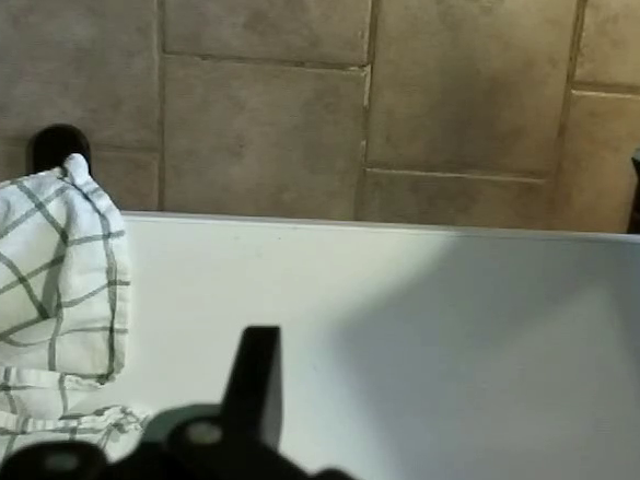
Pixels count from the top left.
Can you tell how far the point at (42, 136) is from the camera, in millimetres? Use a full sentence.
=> The z-distance from the camera to the point at (42, 136) is 1252mm.
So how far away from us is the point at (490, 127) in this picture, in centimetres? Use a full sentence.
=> Along the camera's viewing axis, the point at (490, 127) is 130.2cm out.
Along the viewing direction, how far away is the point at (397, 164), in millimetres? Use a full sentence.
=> The range from the camera to the point at (397, 164) is 1317mm.
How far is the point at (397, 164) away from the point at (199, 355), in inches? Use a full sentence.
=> The real-world distance between the point at (397, 164) and the point at (199, 355) is approximately 30.9in.
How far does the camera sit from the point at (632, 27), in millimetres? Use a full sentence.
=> Measured from the camera, the point at (632, 27) is 1262mm away.
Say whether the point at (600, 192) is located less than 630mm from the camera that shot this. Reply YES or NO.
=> NO.
